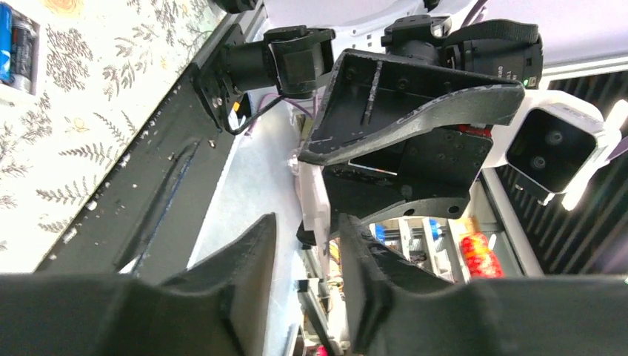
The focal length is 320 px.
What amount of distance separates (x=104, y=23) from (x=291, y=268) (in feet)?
1.767

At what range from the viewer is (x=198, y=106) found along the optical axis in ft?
1.223

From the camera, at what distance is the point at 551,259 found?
351.6 cm

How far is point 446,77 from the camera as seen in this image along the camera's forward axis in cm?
17.1

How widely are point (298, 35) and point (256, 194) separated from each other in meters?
0.254

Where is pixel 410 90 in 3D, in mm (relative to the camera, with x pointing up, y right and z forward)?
(51, 54, 179)

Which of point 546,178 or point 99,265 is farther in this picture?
point 99,265

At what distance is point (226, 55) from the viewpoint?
0.428m

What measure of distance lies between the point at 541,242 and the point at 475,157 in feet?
14.306

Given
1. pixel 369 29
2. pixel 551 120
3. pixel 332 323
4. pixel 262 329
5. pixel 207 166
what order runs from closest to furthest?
pixel 262 329
pixel 551 120
pixel 207 166
pixel 369 29
pixel 332 323

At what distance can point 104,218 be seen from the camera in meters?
0.231

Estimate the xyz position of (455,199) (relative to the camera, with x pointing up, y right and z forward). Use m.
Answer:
(-0.012, 0.093, 0.210)

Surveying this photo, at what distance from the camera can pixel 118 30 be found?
264 millimetres

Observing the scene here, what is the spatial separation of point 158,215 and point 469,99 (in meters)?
0.263

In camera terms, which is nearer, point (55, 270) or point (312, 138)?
point (312, 138)

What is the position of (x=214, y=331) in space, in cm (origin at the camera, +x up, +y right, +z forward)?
(-2.6, -1.8, 5.5)

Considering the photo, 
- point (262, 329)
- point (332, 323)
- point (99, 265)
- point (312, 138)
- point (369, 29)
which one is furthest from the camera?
point (332, 323)

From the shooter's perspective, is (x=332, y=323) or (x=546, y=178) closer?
(x=546, y=178)

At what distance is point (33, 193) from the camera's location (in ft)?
0.605

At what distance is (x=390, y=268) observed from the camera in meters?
0.082

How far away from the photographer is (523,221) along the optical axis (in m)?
3.978

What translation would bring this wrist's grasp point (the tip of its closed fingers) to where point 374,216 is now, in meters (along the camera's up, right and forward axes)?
(-0.002, 0.037, 0.040)

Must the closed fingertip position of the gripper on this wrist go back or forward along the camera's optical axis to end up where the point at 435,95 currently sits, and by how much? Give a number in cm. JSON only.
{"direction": "forward", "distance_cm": 2.8}

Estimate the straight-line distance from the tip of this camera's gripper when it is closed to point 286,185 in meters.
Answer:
0.561

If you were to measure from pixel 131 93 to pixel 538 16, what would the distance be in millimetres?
835

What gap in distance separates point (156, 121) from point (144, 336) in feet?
0.985

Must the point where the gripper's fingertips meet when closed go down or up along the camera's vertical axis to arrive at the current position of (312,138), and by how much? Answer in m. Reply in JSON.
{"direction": "up", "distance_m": 0.038}
